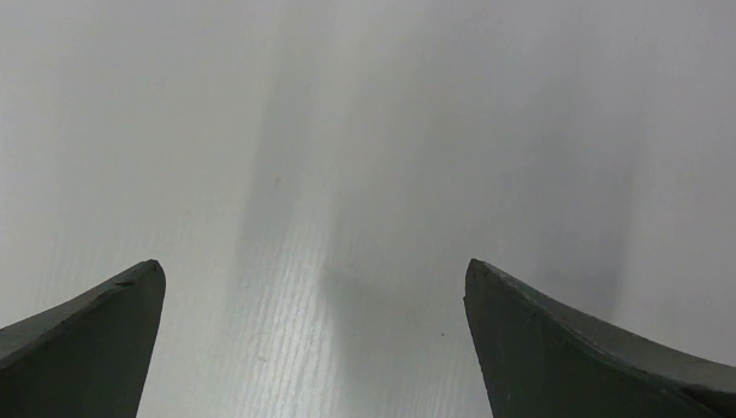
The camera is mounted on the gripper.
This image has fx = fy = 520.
What's the camera's distance to the point at (303, 380)? Report lengths in centimeters. Answer: 20.4 cm
Give me the depth of the point at (188, 189). Report lengths in centimeters. Answer: 23.0 cm
Find the distance between the point at (247, 224) and the camera. Report lengths in centimeters. Answer: 22.0 cm
